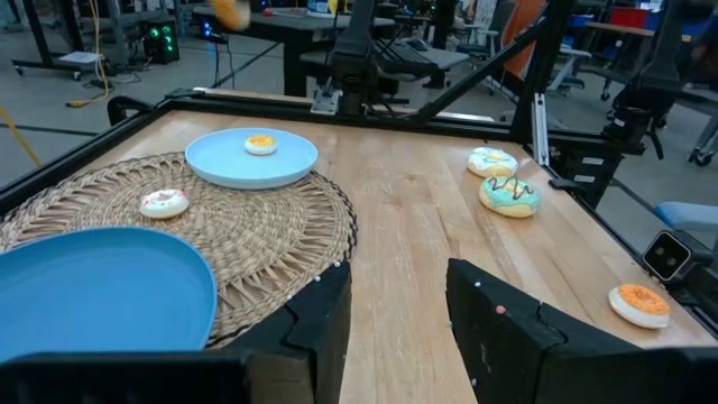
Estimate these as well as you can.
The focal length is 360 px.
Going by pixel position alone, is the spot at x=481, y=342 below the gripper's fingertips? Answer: Yes
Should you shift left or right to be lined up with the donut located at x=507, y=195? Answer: Right
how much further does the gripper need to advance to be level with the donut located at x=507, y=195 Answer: 36.8 centimeters
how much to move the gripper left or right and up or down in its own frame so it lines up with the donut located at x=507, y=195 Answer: Right: 18.5 centimeters and down: 9.9 centimeters
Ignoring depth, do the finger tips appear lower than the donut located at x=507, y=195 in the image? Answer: Yes
